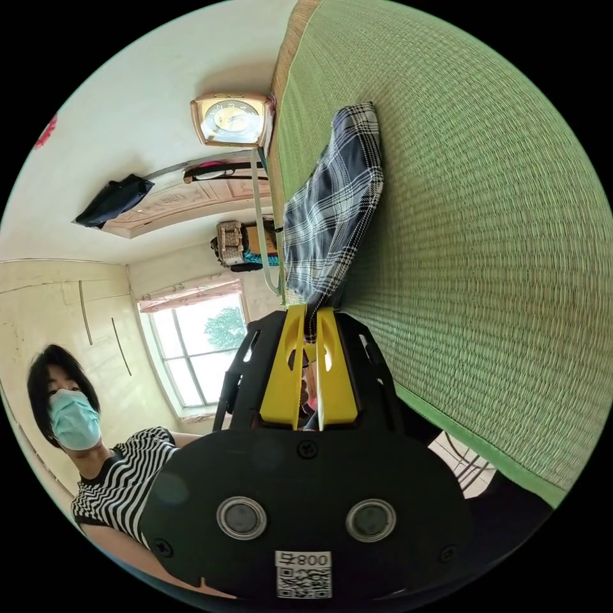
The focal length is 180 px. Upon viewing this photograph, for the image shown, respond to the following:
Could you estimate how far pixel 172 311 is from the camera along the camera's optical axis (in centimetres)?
267.1

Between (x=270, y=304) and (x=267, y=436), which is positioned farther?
(x=270, y=304)

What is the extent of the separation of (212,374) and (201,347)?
24.61 inches

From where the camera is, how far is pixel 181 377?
118.79 inches

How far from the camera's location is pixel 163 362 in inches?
110.54

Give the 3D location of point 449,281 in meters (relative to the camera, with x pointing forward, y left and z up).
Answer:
(0.099, -0.093, 0.020)

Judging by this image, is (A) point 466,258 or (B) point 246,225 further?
(B) point 246,225

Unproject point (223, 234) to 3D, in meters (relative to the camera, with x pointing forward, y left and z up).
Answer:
(1.854, 1.019, 0.893)

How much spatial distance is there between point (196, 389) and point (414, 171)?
14.167 ft

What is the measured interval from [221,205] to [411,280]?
6.831 ft

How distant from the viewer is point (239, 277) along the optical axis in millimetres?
2668

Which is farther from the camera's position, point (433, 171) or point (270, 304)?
point (270, 304)

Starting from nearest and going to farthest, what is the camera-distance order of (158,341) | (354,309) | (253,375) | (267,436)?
(267,436) → (253,375) → (354,309) → (158,341)

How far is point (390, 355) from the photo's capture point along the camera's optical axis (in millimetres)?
171

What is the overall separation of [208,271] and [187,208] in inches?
49.04

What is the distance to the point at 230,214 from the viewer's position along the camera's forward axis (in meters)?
1.716

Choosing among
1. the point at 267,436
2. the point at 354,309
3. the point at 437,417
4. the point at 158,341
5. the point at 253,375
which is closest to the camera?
the point at 267,436

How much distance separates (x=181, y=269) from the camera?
94.36 inches

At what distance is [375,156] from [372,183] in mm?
31

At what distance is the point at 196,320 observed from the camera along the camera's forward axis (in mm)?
2807

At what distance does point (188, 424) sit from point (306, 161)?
15.246ft

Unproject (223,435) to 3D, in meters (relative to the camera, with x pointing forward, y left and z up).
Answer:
(0.046, 0.028, -0.040)

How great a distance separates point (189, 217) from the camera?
151.5 centimetres
